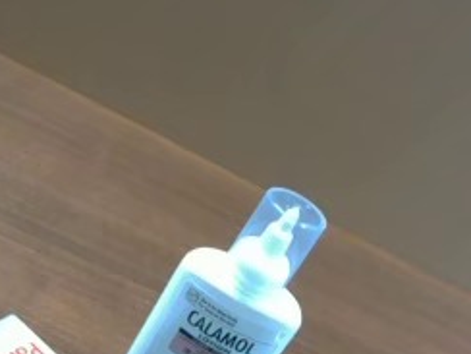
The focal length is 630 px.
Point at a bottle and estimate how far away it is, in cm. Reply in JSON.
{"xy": [222, 324], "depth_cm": 28.5}
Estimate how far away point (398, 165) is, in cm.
59.5
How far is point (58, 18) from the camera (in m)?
0.605
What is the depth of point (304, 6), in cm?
55.2
